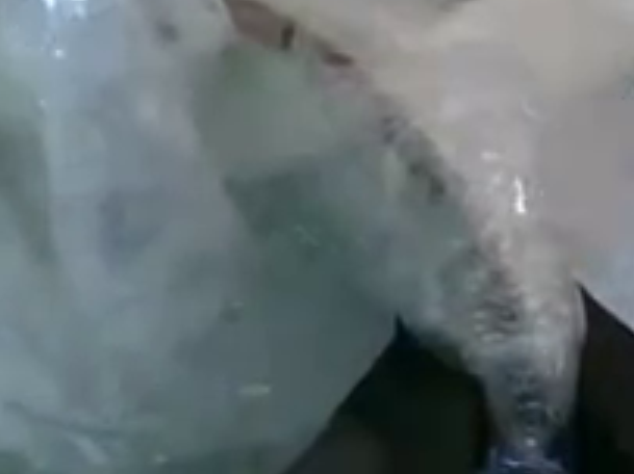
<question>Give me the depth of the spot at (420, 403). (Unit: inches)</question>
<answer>That's 3 in.</answer>
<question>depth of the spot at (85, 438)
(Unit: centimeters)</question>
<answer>The depth is 13 cm.</answer>
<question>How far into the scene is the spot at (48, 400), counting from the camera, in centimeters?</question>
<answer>Approximately 13 cm.</answer>
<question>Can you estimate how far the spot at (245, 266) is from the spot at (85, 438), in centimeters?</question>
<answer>Looks like 3 cm.</answer>
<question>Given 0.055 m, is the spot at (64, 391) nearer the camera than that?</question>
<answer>No</answer>
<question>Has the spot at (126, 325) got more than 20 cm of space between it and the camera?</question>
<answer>No</answer>
